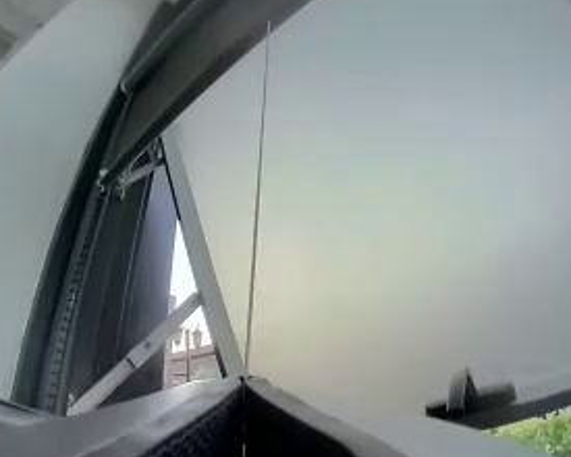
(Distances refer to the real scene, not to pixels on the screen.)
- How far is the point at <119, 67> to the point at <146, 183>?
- I get 425 mm.
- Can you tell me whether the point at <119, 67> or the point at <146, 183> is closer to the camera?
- The point at <146, 183> is closest.
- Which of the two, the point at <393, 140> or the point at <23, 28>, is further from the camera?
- Probably the point at <23, 28>.
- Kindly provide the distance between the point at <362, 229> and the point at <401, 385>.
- About 231 mm, straight-line.
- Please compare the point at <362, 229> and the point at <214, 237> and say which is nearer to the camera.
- Should be the point at <362, 229>.
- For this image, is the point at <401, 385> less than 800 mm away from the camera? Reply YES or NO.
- YES
